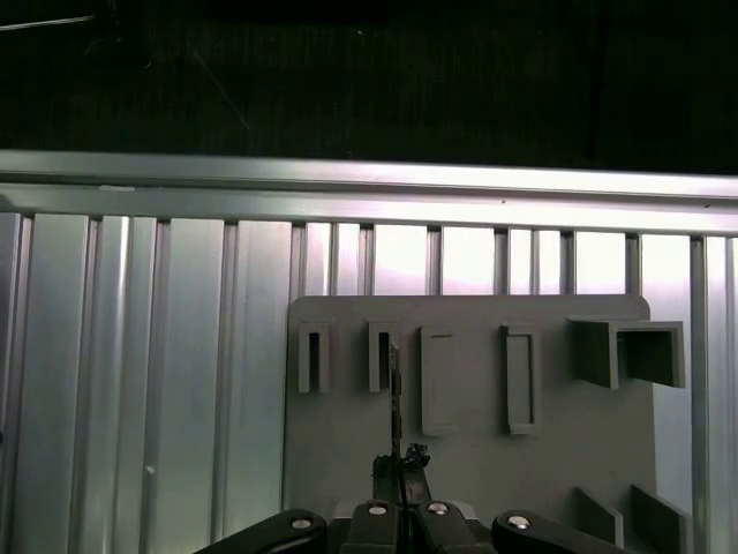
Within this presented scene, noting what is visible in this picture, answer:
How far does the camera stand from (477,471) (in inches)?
10.01

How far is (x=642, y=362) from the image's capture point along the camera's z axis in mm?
247

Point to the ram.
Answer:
(394, 397)

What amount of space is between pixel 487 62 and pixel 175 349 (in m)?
1.11

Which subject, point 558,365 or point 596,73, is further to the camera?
point 596,73

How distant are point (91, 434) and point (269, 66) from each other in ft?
3.43

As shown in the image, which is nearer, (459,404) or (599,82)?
(459,404)

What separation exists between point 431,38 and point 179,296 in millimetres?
1081

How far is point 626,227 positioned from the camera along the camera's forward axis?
0.888 feet

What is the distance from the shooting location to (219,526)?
25.6 centimetres

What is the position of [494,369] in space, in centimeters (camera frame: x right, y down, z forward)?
(7.0, 5.0, 25.7)

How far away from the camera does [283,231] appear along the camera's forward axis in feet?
0.87

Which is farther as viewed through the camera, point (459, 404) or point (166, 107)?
point (166, 107)

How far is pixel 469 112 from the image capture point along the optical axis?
110.4 cm

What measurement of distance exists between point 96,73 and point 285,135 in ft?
1.59

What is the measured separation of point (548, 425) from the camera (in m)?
0.26

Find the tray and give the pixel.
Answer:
(473, 486)

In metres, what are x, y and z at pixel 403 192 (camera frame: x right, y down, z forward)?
(0.020, -0.053, 0.268)

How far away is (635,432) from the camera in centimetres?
25.7
